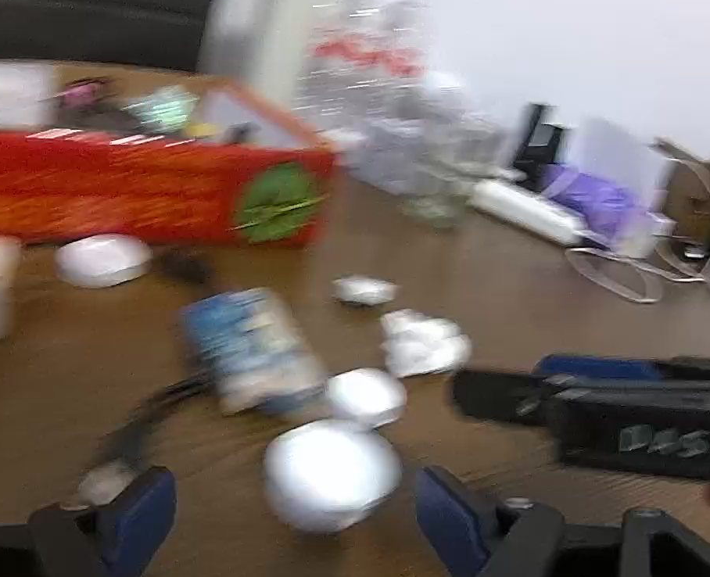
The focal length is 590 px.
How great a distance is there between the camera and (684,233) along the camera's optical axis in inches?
45.44

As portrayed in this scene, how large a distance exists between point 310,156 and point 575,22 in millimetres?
742

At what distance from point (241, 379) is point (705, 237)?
132.7 cm

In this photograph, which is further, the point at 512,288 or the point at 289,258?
the point at 512,288

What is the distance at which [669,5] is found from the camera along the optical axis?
921 millimetres

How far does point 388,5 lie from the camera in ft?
2.330

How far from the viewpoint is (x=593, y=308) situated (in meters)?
0.494

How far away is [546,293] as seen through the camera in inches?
19.03

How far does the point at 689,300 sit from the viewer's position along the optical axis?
0.651 meters

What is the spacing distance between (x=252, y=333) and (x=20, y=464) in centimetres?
11.7

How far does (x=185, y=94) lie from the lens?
1.666 ft

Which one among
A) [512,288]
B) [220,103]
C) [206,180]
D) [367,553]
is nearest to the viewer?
[367,553]

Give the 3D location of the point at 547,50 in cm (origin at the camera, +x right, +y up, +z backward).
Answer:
(32.1, 39.2, -86.9)

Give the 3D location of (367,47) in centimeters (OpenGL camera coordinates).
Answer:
(2.0, 30.5, -69.6)

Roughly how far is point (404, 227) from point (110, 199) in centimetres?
27.4

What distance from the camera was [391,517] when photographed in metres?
0.207

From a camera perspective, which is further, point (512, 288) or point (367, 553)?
point (512, 288)

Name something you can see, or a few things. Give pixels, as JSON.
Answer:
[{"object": "white bottle cap", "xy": [331, 485]}]
